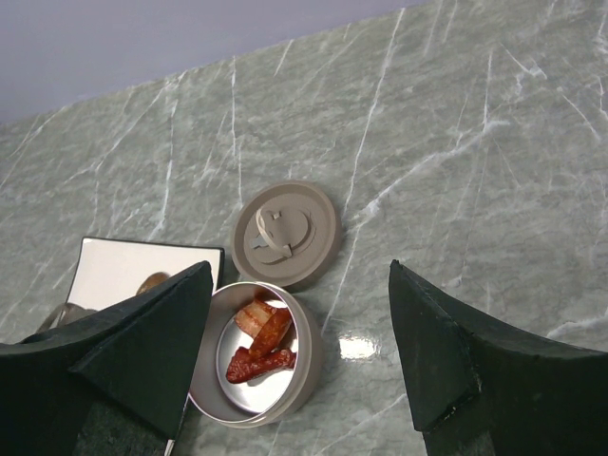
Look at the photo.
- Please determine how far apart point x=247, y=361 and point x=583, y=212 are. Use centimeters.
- Roughly 30.4 centimeters.
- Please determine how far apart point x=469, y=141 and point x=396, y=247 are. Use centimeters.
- Roughly 12.7 centimeters.
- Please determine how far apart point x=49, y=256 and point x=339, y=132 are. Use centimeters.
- Roughly 43.3 centimeters.
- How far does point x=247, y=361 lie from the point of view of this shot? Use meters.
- Roughly 0.322 meters.
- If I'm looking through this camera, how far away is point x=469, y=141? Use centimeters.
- Roughly 35.7 centimeters.
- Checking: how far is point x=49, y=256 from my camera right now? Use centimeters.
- Roughly 51.5 centimeters.
